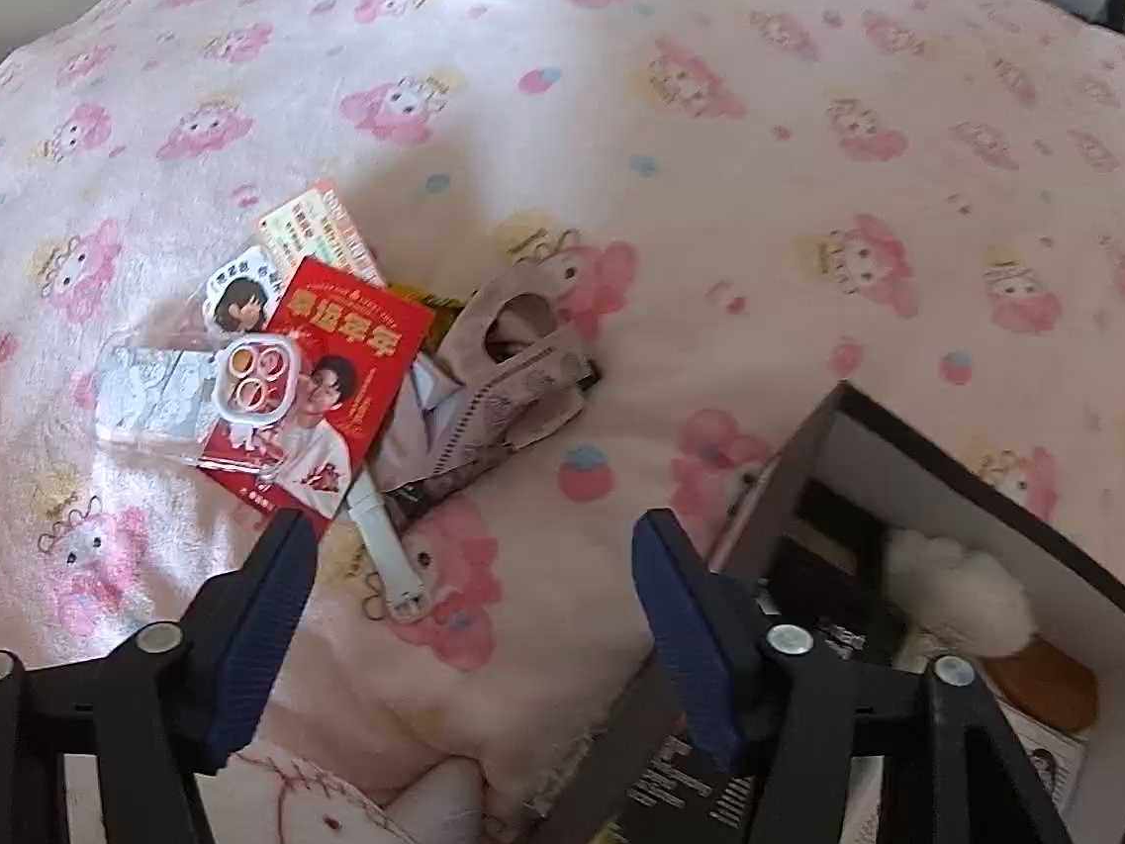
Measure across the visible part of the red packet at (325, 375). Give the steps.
Real size ≈ 13.2 cm
Opposite edges: (262, 511), (368, 283)
Apparent size = √((368 - 262)² + (511 - 283)²) = 251 px
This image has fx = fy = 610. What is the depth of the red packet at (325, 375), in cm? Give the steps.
Distance from the camera = focal length × real size / apparent size = 610 × 13.2 / 251 = 32.1 cm
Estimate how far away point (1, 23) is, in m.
1.143
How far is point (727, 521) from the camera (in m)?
0.273
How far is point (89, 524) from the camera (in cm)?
28.7
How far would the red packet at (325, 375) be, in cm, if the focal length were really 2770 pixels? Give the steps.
Distance from the camera = focal length × real size / apparent size = 2770 × 13.2 / 251 = 145.7 cm
